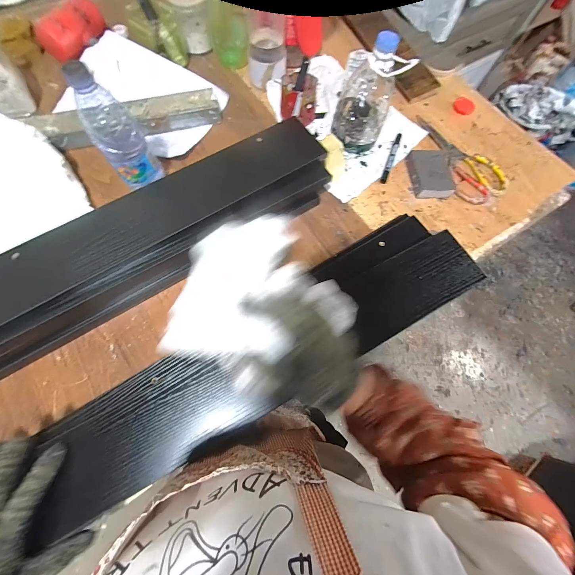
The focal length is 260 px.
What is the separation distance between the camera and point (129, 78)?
1.693 ft

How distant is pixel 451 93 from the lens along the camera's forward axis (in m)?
0.60

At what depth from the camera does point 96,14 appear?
1.689ft

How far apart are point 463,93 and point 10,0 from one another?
105.2 centimetres

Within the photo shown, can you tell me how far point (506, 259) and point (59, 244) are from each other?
183.5 cm

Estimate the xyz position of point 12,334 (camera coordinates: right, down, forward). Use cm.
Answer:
(-35.3, 6.0, 33.0)

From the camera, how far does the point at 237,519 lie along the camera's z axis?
18.8 centimetres

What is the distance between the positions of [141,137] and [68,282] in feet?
0.78

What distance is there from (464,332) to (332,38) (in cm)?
130.0

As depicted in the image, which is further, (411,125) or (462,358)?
(462,358)

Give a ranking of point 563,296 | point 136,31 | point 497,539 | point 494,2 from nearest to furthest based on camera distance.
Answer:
point 497,539 → point 136,31 → point 494,2 → point 563,296

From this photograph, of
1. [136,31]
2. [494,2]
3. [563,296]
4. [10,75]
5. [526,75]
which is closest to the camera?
[10,75]

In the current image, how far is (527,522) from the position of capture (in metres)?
0.21

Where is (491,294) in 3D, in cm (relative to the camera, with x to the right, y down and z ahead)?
(106.8, 3.6, 134.7)

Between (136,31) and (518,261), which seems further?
(518,261)

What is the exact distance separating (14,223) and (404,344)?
1358 millimetres

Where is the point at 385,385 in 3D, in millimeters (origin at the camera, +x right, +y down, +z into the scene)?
(101, 101, 266)

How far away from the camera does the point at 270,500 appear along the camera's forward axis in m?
0.19

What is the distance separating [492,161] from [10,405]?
0.93 meters

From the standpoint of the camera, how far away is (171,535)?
18.8cm

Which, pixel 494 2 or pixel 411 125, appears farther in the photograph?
pixel 494 2

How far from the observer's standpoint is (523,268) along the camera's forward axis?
1.38 m

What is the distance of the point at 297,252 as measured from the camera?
45.0cm
